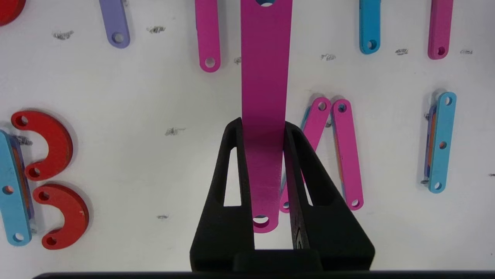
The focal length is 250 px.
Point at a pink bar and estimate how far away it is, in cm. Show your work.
Location: (209, 19)
Edges: (197, 36), (218, 35)
Size in the image = √((218 − 197)² + (36 − 35)²) = 21 px
True size ≈ 1.9 cm
Depth = focal length × true size / size in the image = 250 × 1.9 / 21 = 22.6 cm
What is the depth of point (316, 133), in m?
0.26
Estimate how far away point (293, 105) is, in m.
0.26
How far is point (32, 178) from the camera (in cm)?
24.0
